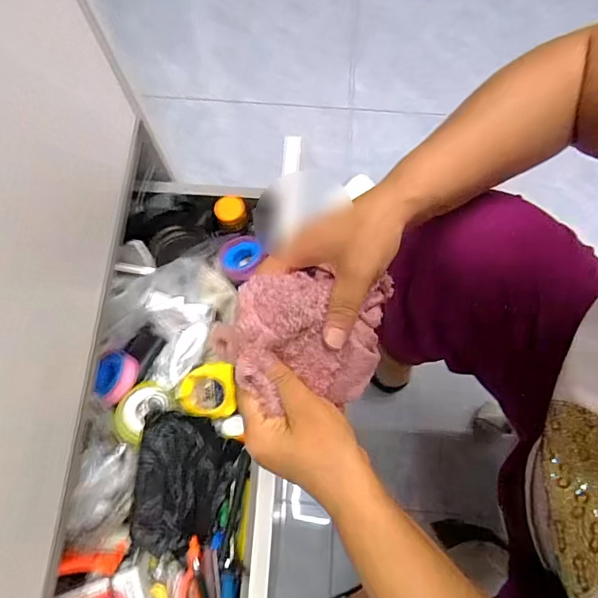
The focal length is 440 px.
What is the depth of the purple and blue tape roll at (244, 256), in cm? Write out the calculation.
Opposite edges: (224, 273), (257, 240)
Real span ≈ 7.3 cm
Apparent span = √((257 - 224)² + (273 - 240)²) = 47 px
Distance = focal length × real span / apparent span = 440 × 7.3 / 47 = 68.3 cm
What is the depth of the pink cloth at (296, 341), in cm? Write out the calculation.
Opposite edges: (214, 340), (378, 340)
Real span ≈ 11.9 cm
Apparent span = 378 - 214 = 164 px
Distance = focal length × real span / apparent span = 440 × 11.9 / 164 = 31.9 cm
